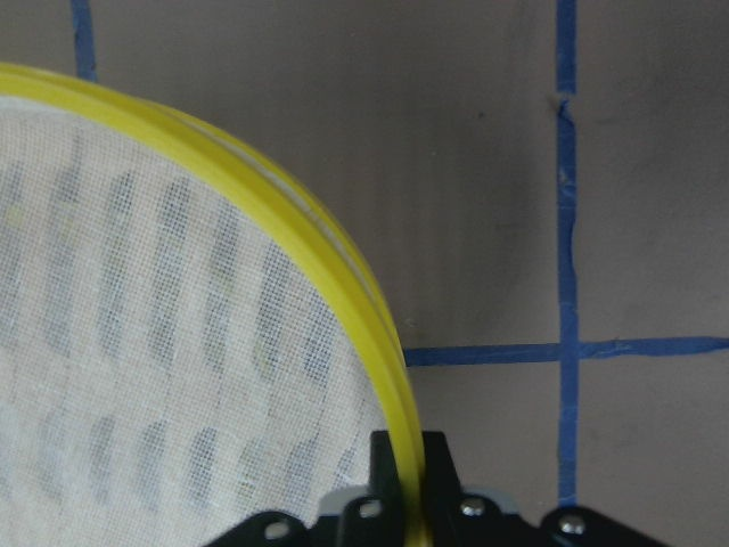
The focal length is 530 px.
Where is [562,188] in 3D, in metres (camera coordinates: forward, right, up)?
(0.273, 0.101, 0.044)

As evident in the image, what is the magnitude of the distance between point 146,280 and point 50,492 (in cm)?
7.6

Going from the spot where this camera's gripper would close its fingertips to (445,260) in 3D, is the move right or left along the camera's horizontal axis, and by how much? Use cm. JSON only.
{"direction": "right", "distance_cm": 3.0}

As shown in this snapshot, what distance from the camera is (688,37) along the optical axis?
26.3 centimetres

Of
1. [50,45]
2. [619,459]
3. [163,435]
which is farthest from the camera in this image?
[619,459]

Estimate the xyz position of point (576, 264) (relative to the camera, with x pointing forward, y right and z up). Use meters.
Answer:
(0.278, 0.110, 0.005)

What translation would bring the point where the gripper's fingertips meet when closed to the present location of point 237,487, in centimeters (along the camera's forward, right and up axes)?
(0.4, -5.2, -0.9)

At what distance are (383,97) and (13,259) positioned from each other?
0.594ft

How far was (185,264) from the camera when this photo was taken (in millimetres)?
151

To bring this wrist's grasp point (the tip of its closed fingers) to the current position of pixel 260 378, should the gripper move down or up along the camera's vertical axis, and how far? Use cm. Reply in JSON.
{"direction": "up", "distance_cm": 2.6}

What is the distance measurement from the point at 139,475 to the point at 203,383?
3.7 cm

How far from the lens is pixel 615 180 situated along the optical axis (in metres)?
0.27

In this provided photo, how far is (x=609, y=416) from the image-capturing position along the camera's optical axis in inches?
11.33

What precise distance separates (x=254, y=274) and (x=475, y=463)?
200 mm

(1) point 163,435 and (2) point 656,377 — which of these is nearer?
(1) point 163,435

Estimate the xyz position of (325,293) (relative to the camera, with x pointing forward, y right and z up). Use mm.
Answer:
(124, -10, -5)

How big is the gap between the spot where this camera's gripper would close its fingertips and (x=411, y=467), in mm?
31

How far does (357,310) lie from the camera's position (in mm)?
125

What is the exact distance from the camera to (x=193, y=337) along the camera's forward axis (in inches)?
6.13

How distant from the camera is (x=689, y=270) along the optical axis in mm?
277

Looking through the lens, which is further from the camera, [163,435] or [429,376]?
[429,376]

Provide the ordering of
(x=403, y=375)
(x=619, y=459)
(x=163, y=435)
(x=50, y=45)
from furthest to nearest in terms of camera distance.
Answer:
(x=619, y=459) → (x=50, y=45) → (x=163, y=435) → (x=403, y=375)

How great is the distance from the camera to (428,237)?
0.910ft

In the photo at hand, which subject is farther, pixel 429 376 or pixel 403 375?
pixel 429 376

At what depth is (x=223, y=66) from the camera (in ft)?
0.87

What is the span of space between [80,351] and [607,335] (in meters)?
0.25

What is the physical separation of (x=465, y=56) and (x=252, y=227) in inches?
6.78
